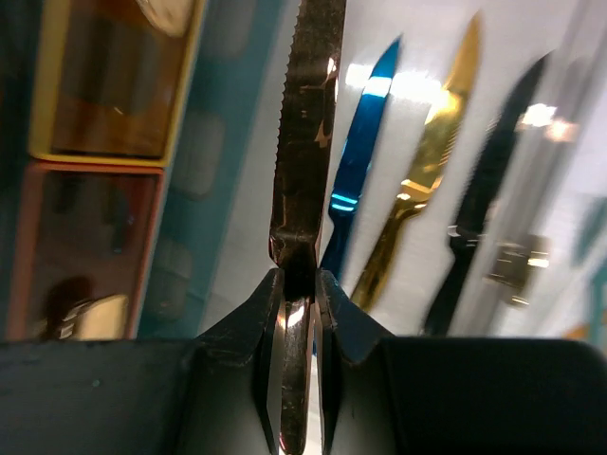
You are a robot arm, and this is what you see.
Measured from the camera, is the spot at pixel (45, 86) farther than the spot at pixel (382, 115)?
no
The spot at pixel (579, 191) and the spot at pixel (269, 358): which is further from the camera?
the spot at pixel (579, 191)
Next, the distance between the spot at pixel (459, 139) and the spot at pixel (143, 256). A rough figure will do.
approx. 8 inches
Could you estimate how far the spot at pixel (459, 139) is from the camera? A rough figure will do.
approx. 9 inches
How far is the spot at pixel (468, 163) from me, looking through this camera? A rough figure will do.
approx. 9 inches
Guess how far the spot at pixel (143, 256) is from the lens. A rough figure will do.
approx. 9 inches
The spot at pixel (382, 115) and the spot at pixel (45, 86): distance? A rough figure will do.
approx. 7 inches
